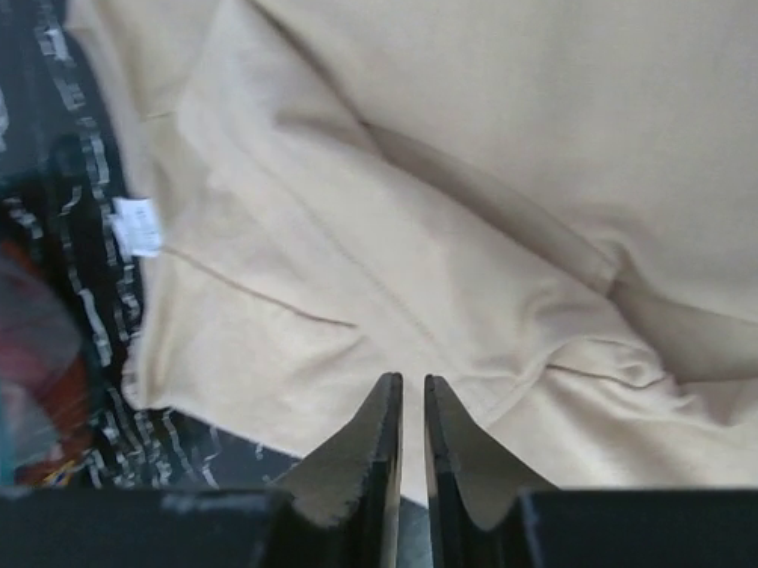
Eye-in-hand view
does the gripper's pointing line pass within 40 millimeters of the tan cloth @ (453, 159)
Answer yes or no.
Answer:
yes
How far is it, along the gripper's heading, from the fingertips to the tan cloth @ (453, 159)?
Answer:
80 millimeters
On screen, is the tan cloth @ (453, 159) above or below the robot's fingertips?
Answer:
above
